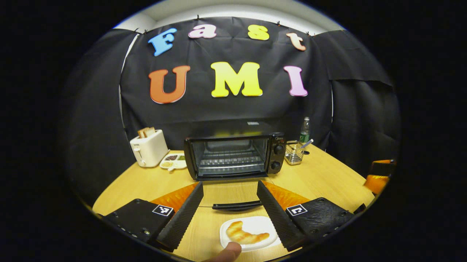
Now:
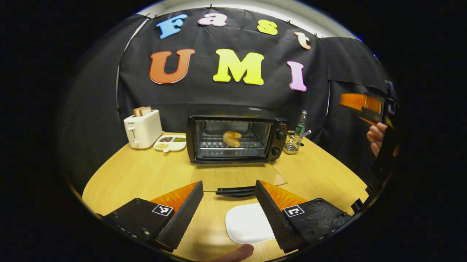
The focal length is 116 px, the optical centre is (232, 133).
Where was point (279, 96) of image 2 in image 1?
[280, 105]
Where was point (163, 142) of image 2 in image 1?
[169, 160]
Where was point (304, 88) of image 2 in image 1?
[305, 93]
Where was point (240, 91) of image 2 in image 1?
[240, 105]
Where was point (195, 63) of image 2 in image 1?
[192, 80]
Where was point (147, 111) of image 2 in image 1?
[151, 132]
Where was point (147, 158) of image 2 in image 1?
[153, 176]
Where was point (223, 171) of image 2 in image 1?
[223, 188]
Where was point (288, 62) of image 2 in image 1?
[285, 68]
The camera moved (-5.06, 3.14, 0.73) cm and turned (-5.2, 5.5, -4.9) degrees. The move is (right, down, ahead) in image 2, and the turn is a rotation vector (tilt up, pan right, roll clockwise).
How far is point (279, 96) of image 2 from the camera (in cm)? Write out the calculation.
Same point in image 1: (280, 105)
Lens distortion: too large to triangulate
Depth by eye ≈ 74.4 cm
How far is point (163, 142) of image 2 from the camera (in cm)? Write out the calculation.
Same point in image 1: (169, 160)
Lens distortion: too large to triangulate
Depth by eye ≈ 47.5 cm
